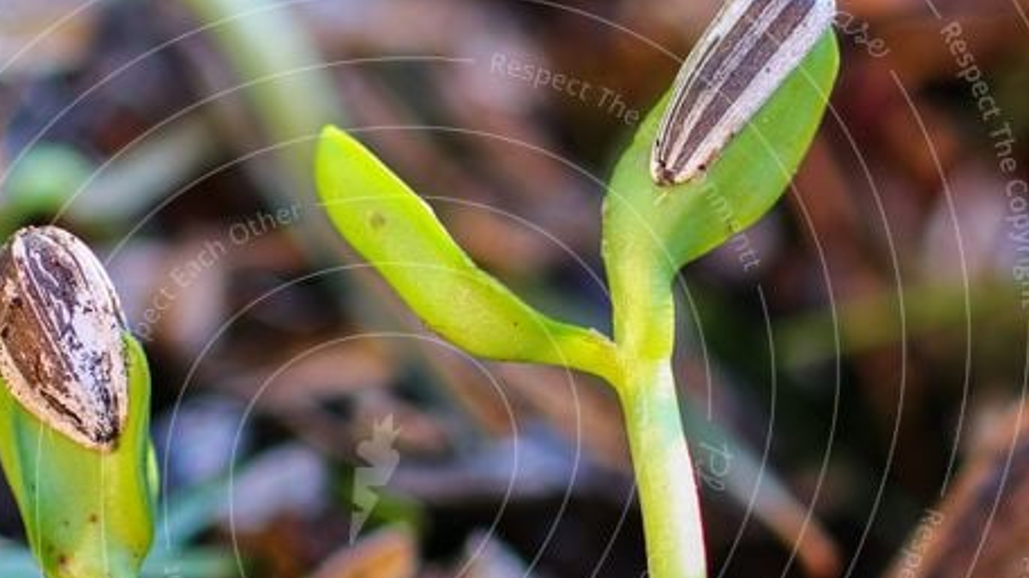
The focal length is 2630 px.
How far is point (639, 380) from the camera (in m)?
0.124
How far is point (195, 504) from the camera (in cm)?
16.9
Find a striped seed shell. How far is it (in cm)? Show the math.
Position in the image: (57, 335)
Opposite edges: (19, 231), (102, 450)
Size in the image = √((102 - 19)² + (450 - 231)²) = 234 px
True size ≈ 1.1 cm
Depth = focal length · true size / size in the image = 2630 · 1.1 / 234 = 12.4 cm
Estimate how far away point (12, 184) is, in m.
0.181
